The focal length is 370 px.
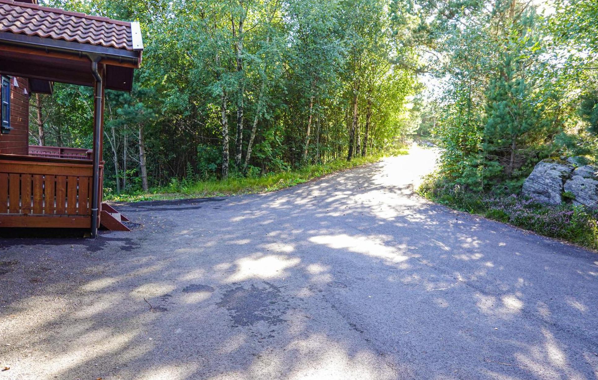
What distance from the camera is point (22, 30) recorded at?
5087 mm

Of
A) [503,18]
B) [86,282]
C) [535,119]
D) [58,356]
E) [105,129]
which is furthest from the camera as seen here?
[105,129]

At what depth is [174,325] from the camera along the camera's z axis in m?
3.63

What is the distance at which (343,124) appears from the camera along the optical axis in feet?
75.1

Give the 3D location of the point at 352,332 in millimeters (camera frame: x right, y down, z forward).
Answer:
(535, 1427, 3730)

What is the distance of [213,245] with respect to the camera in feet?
21.4

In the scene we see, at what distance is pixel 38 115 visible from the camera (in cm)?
1644

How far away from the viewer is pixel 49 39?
5243 millimetres

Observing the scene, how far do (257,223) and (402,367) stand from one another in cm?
559

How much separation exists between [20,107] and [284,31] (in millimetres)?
9366

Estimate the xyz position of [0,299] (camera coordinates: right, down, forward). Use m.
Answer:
(-3.08, 1.13, 3.85)

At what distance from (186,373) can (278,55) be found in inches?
471

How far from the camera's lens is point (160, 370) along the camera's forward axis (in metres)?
2.89

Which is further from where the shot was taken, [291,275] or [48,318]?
[291,275]

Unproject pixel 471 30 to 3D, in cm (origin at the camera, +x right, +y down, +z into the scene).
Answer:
(582, -537, 1261)

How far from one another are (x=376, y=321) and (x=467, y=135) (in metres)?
9.69

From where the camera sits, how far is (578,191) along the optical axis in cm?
888

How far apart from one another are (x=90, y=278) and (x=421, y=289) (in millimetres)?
4263

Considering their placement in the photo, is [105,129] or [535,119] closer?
[535,119]

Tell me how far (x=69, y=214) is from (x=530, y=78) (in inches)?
446

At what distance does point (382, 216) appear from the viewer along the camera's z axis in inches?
381

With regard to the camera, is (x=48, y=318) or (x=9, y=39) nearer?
(x=48, y=318)

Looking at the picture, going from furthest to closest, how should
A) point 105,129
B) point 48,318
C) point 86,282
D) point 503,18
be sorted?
point 105,129 → point 503,18 → point 86,282 → point 48,318
